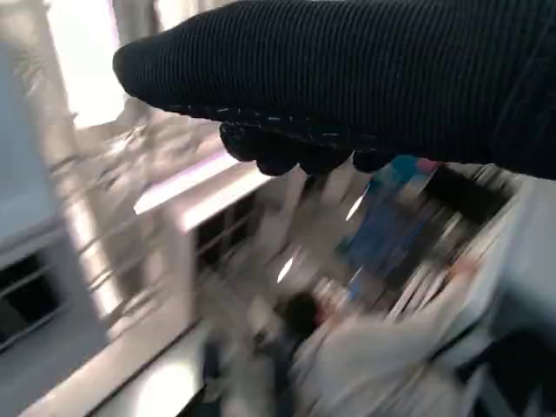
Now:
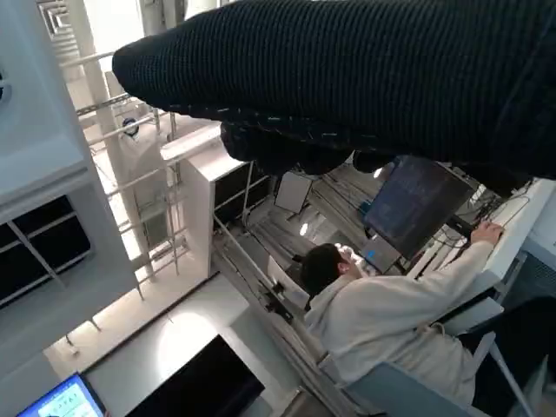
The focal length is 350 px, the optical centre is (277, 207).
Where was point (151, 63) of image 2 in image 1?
on the gripper
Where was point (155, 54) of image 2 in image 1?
on the gripper
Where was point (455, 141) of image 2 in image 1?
on the gripper
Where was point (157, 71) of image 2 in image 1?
on the gripper
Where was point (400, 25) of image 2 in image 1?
on the gripper
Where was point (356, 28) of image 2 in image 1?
on the gripper
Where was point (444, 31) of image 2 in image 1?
on the gripper
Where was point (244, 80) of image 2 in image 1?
on the gripper
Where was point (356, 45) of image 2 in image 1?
on the gripper
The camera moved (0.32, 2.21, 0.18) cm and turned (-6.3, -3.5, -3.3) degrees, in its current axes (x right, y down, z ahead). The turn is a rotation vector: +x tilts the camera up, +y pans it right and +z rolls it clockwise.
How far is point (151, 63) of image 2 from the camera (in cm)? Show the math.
In image 1: it moves with the camera, so can't triangulate
Depth ≈ 8.2 cm
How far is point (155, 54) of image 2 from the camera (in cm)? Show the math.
In image 1: it moves with the camera, so can't triangulate
Depth ≈ 8.2 cm
